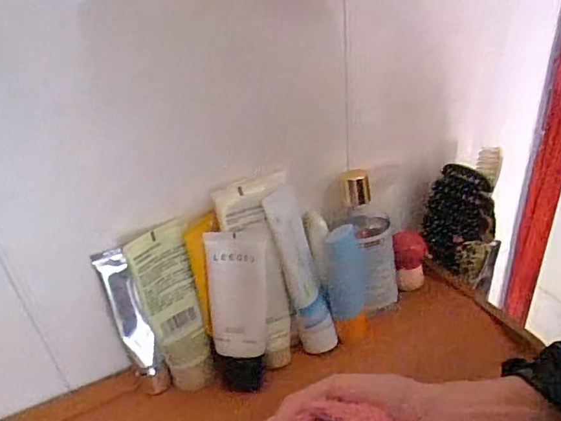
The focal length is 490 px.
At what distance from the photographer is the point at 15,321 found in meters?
0.383

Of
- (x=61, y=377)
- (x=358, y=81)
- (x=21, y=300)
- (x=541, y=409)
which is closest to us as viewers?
(x=541, y=409)

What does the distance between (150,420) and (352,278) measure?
0.216 metres

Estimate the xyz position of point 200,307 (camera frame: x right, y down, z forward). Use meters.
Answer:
(-0.068, 0.082, 0.419)

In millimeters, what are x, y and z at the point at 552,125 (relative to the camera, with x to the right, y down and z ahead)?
(343, -107, 634)

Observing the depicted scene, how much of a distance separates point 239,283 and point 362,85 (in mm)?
335

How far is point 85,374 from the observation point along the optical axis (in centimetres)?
43.5

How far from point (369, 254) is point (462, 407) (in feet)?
0.558

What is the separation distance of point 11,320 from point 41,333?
2.6 cm

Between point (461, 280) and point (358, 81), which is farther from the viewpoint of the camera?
point (358, 81)

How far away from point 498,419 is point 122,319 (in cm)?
28.7

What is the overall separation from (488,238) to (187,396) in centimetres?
33.4

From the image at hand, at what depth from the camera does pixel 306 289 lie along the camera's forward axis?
426 millimetres

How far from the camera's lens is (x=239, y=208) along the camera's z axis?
40.9cm

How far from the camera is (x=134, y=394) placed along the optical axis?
0.432 m

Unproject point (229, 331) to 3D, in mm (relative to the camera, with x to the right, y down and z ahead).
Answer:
(-43, 101, 409)

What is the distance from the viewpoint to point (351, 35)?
53.4 centimetres

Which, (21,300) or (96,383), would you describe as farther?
(96,383)

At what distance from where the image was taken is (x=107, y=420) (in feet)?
1.372

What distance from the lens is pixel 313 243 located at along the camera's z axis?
445 millimetres

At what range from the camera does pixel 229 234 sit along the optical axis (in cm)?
40.1

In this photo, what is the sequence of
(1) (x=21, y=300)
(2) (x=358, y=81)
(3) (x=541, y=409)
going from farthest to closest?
(2) (x=358, y=81), (1) (x=21, y=300), (3) (x=541, y=409)
